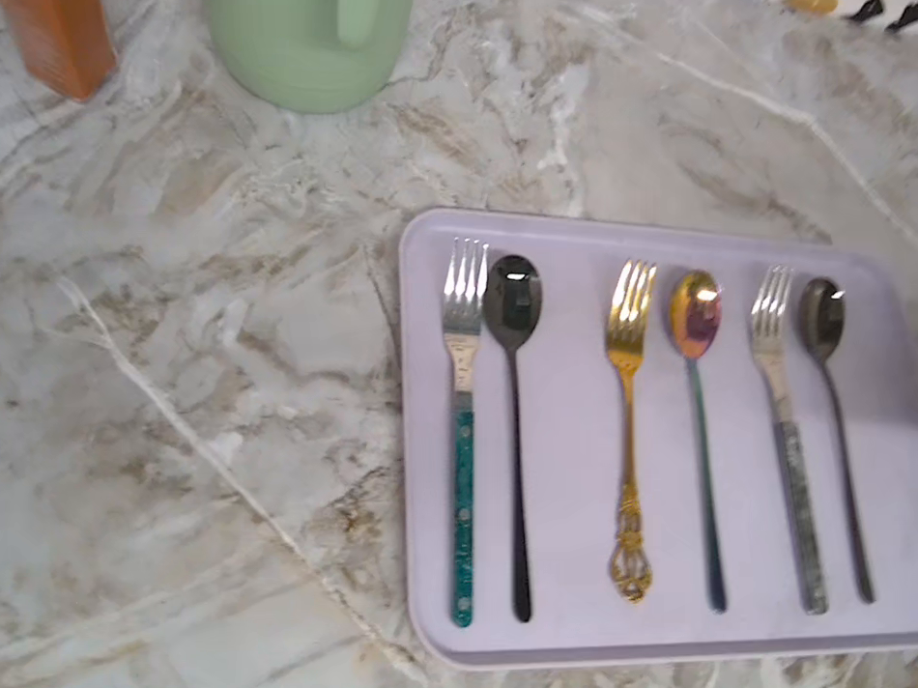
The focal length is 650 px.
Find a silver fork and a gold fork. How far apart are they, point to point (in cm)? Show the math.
Silver fork: at (775, 292), depth ≈ 46.7 cm
Gold fork: at (633, 292), depth ≈ 42.5 cm
Difference across the image ≈ 11.5 cm
Depth difference = 46.7 - 42.5 = 4.2 cm
Straight-line distance = √(difference across the image² + depth difference²) = √(11.5² + 4.2²) = 12.2 cm
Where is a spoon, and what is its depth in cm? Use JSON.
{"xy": [511, 300], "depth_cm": 39.6}
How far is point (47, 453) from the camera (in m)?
0.338
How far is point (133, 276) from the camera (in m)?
0.376
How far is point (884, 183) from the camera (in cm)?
53.2
